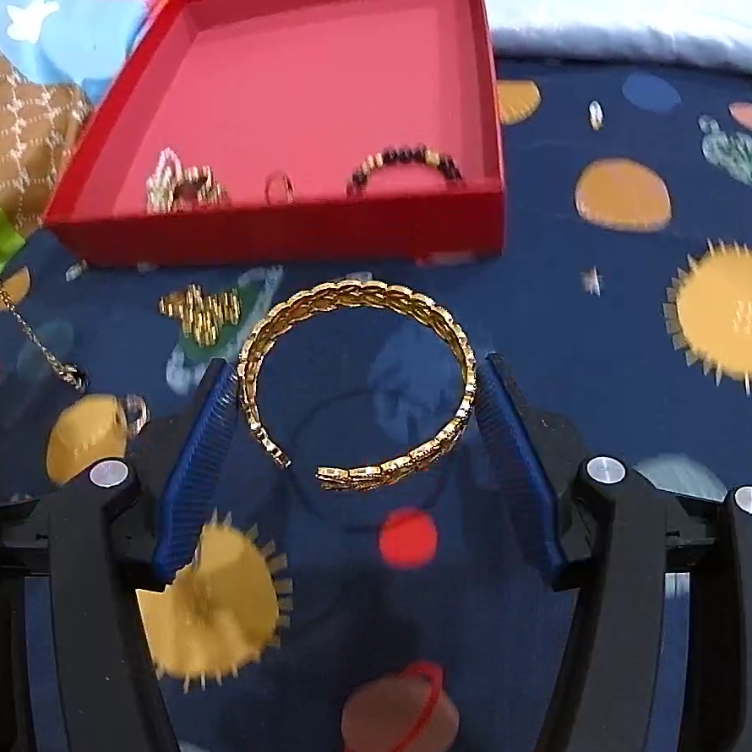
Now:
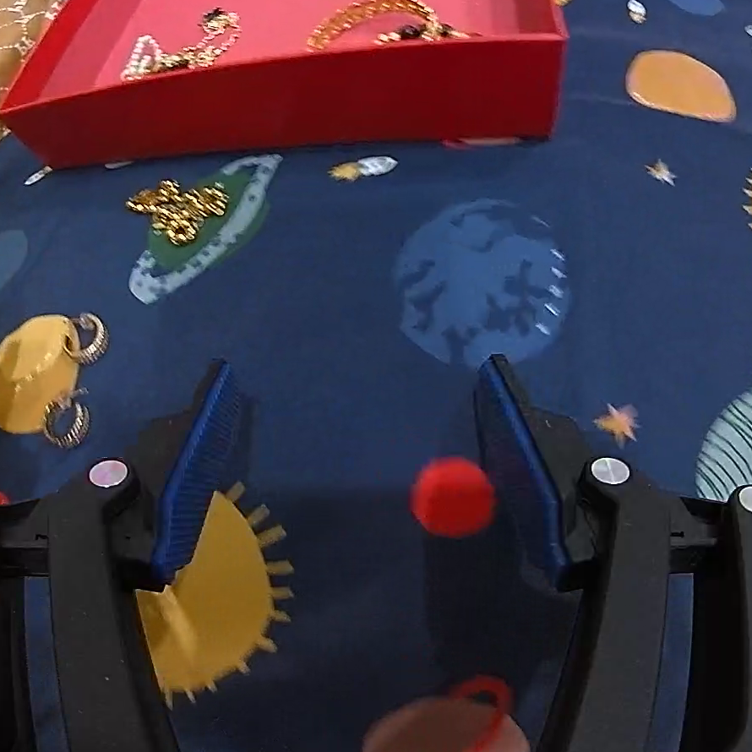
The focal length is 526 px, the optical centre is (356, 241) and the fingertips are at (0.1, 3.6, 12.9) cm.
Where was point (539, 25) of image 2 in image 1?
[492, 169]
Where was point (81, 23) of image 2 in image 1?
[108, 135]
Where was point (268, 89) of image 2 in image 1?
[271, 224]
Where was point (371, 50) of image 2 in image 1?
[354, 202]
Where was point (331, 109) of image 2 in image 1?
[323, 237]
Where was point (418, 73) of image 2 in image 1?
[392, 215]
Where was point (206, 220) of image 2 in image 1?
[224, 326]
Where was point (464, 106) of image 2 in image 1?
[429, 236]
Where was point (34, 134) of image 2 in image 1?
[74, 241]
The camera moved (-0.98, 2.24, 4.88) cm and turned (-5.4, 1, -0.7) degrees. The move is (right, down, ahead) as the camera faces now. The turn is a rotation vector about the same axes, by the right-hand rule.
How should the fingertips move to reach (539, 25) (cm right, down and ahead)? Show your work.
Same point in image 1: (492, 169)
Lens distortion: too large to triangulate
Depth by eye ≈ 17.4 cm
Right of the camera ≈ 6.7 cm
Down from the camera ≈ -8.0 cm
Offset = (right, down, depth) − fingertips = (6.7, -8.0, 17.4) − (0.1, 3.6, 12.9) = (6.6, -11.6, 4.5) cm
Is that point where the fingertips would close? no
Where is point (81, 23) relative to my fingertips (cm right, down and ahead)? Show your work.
Same point in image 1: (108, 135)
Lens distortion: too large to triangulate
Depth by eye ≈ 24.6 cm
Right of the camera ≈ -15.4 cm
Down from the camera ≈ -12.2 cm
Offset = (right, down, depth) − fingertips = (-15.4, -12.2, 24.6) − (0.1, 3.6, 12.9) = (-15.5, -15.8, 11.7) cm
Is that point where the fingertips would close? no
